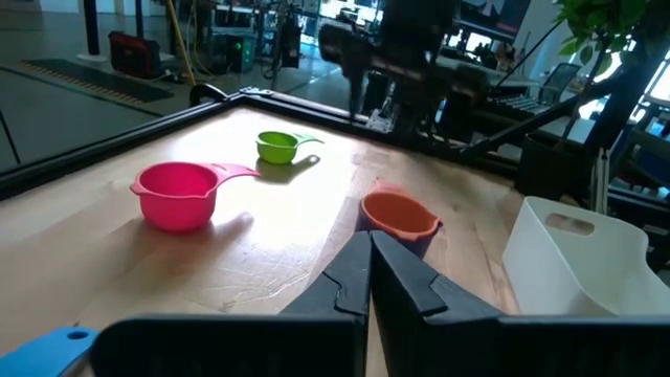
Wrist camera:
How much should the hand move up or down, in its own frame, to line up with the handle near <45, 356>? Answer: Down 100 mm
State the lateral offset of the red cup near <175, 186> with respect to the gripper tips. Answer: Left 185 mm
Question for the scene: gripper goes 120 mm ahead in its facing direction — is the red cup near <175, 186> still beyond it? Answer: Yes
What lateral offset separates the handle near <45, 356> from the gripper's fingertips? Answer: Left 179 mm
How far away does the handle near <45, 356> sit from the point where this was shot? Answer: Approximately 194 mm
